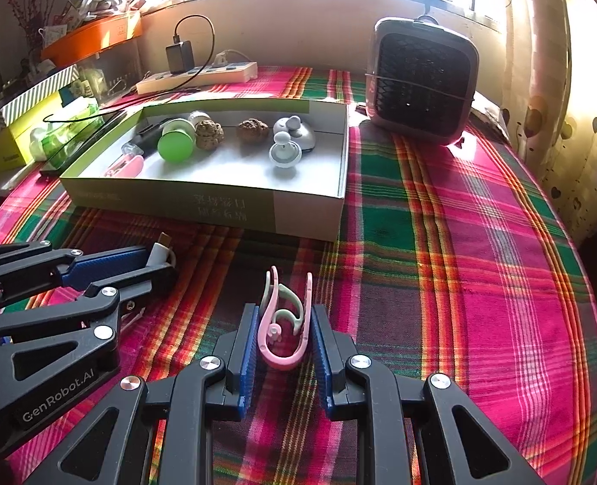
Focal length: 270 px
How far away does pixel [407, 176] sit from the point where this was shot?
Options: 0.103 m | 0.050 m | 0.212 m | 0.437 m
0.212 m
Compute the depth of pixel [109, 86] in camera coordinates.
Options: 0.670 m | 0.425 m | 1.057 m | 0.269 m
0.425 m
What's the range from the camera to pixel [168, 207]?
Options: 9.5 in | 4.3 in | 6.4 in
6.4 in
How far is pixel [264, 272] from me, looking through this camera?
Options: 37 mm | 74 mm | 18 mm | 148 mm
148 mm
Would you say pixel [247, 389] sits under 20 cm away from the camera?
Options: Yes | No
Yes
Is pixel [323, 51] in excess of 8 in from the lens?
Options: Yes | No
Yes
